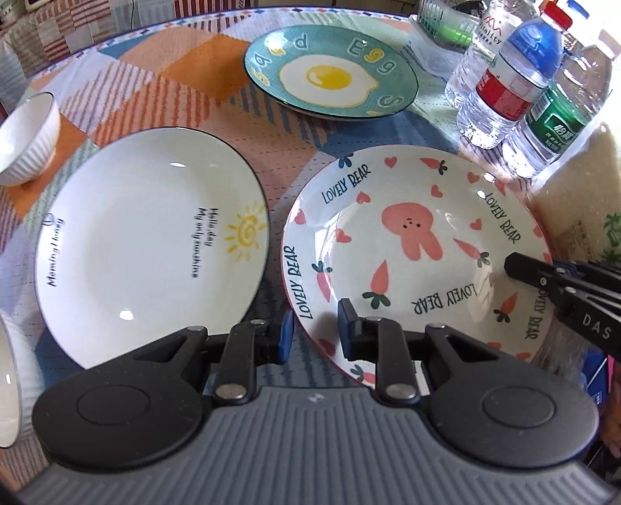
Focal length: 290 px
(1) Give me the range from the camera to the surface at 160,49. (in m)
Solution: 0.319 meters.
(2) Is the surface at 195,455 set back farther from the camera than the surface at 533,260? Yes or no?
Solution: No.
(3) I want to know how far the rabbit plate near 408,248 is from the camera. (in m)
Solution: 0.206 meters.
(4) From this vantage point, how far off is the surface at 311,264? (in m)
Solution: 0.185 meters.
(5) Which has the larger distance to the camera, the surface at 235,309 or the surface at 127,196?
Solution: The surface at 127,196.
